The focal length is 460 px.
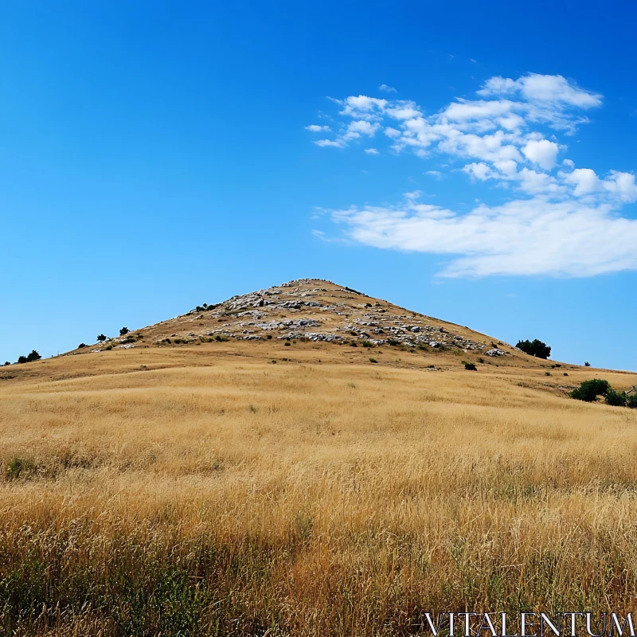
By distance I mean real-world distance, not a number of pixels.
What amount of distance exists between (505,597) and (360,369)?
1452 inches

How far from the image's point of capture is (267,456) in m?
10.5

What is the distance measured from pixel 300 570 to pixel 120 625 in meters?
1.73

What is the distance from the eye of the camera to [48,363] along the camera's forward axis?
48750 millimetres

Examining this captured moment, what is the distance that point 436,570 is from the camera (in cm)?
477

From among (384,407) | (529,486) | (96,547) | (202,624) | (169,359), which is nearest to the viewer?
(202,624)

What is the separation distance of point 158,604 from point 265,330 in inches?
2653

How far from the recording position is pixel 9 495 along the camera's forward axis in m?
6.64

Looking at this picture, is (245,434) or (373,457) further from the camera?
(245,434)

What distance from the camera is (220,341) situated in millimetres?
64438

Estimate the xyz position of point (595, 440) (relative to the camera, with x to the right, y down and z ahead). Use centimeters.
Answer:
(825, 363, 1372)

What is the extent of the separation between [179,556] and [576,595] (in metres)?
4.10

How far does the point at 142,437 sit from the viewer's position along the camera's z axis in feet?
43.2

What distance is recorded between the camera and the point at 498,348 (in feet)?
236

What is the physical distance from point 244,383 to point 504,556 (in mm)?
25751

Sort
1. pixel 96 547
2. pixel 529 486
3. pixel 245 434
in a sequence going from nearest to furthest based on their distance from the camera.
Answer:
pixel 96 547, pixel 529 486, pixel 245 434

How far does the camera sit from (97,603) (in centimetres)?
443

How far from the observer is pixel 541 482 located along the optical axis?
9.19 metres

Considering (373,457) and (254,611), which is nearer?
(254,611)

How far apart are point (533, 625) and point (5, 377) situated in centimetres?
4756

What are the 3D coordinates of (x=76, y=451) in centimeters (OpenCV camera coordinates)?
(-624, 341, 1188)

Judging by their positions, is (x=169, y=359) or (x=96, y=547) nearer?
(x=96, y=547)

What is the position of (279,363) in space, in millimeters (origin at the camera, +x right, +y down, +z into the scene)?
(-3872, 4510, 46281)
